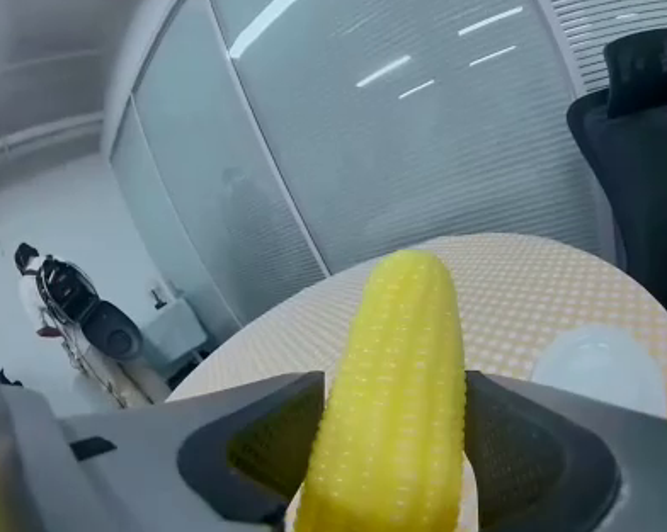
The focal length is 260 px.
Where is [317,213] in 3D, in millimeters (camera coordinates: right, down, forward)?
(-69, -213, 1047)

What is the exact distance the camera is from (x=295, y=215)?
1111 millimetres

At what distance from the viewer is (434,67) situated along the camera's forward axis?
568 mm

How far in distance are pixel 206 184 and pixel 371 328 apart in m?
1.526

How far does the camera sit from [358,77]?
27.57 inches

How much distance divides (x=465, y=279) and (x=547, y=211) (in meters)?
0.431

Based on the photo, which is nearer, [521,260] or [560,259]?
[560,259]

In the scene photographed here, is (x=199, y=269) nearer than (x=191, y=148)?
No

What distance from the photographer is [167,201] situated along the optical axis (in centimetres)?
172.5

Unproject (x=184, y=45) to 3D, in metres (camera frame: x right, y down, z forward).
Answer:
(-0.823, -1.085, 1.014)

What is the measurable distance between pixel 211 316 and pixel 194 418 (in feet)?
7.979

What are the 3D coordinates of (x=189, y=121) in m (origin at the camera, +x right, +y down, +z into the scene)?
(-0.794, -0.740, 1.221)

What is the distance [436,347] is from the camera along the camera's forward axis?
0.303 feet

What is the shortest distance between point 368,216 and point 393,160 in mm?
230

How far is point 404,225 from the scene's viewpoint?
34.05 inches

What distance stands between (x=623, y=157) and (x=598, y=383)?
1.778 ft

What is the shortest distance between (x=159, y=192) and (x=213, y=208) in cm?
72.1

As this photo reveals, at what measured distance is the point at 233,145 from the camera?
1119 millimetres

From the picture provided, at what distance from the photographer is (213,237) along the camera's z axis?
156.8 cm

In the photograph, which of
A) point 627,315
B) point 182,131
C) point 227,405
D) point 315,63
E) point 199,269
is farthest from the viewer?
point 199,269

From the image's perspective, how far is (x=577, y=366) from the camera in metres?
0.173

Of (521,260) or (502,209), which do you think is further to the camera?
(502,209)

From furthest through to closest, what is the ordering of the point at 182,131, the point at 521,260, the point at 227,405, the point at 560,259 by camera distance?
1. the point at 182,131
2. the point at 521,260
3. the point at 560,259
4. the point at 227,405
